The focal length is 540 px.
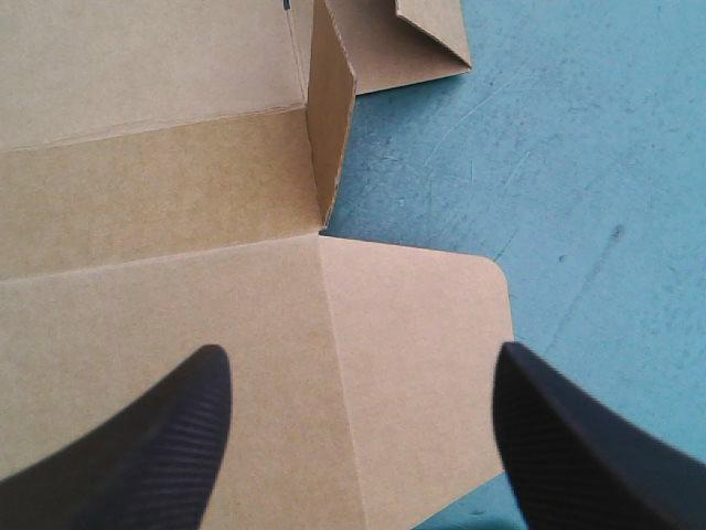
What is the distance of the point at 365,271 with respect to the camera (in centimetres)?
32.9

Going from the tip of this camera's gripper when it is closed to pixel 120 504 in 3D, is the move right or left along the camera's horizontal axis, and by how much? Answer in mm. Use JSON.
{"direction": "left", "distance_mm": 31}

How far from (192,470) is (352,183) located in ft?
0.824

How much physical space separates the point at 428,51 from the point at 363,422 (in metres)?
0.229

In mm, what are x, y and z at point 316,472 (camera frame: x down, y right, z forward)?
(135, -21, 318)

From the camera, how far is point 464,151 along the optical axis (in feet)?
1.112

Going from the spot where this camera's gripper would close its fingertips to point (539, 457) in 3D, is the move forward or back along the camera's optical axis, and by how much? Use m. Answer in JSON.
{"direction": "back", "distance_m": 0.026}

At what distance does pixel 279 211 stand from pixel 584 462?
266mm

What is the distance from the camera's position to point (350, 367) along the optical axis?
324mm

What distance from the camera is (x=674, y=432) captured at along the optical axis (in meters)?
0.326

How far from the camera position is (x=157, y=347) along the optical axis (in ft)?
1.048

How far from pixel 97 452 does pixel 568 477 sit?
0.070 m

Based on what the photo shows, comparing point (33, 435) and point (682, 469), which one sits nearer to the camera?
point (682, 469)

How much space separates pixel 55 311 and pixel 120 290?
0.038 metres

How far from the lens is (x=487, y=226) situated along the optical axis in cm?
33.5

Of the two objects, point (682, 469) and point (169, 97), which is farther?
point (169, 97)

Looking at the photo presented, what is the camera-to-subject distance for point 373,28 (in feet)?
1.123

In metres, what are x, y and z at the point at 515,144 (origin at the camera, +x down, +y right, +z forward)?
(-0.059, 0.102, 0.340)

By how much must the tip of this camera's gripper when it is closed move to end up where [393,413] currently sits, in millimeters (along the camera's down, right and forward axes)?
(70, 23, 200)

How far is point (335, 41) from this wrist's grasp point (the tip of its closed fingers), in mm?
167

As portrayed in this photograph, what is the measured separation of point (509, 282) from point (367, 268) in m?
0.086

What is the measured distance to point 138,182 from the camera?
33.0 centimetres

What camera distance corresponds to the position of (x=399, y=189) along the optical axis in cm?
33.6

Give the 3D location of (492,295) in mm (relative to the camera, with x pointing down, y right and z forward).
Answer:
(34, 85, 330)

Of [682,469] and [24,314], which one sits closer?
[682,469]
